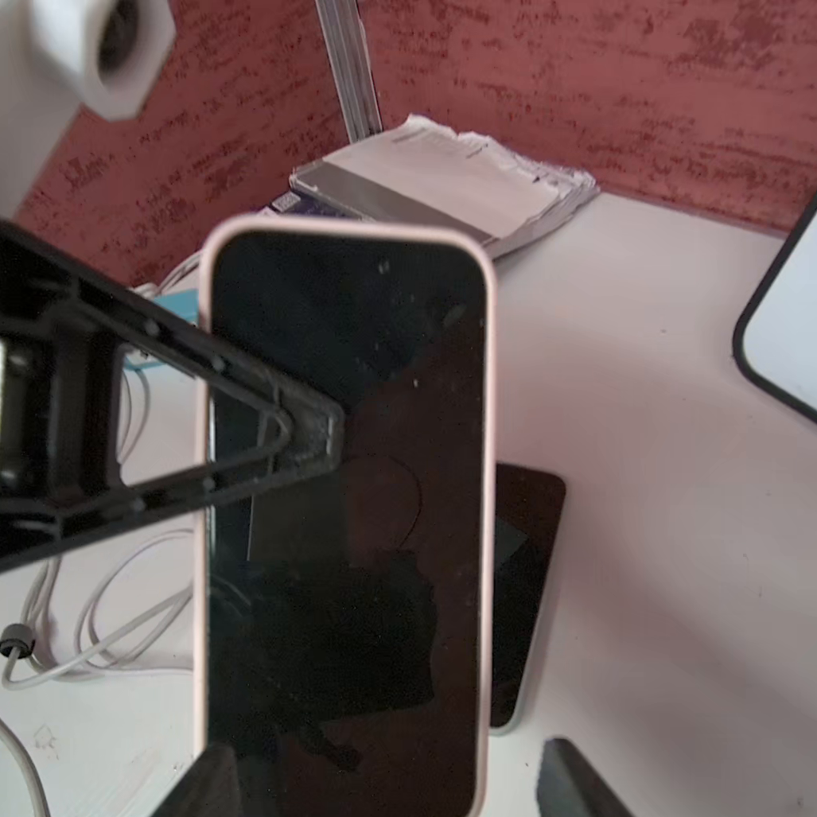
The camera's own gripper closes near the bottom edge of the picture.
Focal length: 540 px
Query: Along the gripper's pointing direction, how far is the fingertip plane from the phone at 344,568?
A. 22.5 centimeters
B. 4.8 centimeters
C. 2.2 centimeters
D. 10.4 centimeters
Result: B. 4.8 centimeters
